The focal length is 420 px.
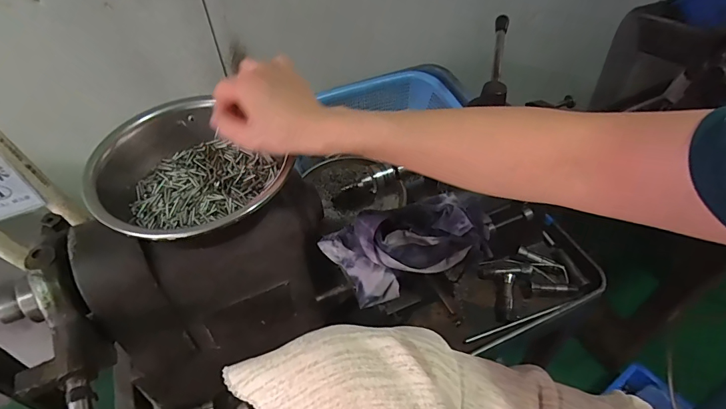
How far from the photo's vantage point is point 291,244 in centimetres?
45.8

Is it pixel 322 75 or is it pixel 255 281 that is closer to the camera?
pixel 255 281

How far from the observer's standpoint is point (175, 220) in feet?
1.284

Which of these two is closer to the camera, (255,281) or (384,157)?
(384,157)

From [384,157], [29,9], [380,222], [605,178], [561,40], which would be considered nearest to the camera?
[605,178]

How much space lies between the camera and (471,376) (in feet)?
1.095

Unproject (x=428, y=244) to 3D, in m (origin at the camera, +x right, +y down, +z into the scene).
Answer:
(0.069, 0.043, 0.447)

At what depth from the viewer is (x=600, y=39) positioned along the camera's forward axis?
1.319 metres

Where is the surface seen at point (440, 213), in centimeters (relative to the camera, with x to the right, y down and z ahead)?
(8.5, 1.0, 46.6)

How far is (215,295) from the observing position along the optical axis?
45.0 cm

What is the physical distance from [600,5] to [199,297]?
1301 millimetres

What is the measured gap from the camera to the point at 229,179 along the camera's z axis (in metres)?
0.429

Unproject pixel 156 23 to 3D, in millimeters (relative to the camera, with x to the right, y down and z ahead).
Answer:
(-348, -304, 714)

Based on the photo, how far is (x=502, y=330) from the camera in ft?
2.017

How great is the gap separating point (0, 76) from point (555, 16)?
1284 mm

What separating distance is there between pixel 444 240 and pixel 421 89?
46.3cm

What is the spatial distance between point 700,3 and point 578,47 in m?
0.378

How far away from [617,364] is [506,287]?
0.771 meters

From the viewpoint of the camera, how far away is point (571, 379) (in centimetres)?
121.5

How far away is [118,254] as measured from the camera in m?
0.389

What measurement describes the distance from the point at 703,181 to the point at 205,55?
768mm

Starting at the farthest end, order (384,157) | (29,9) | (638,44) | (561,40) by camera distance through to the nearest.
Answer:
(561,40)
(638,44)
(29,9)
(384,157)

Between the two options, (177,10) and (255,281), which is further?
(177,10)
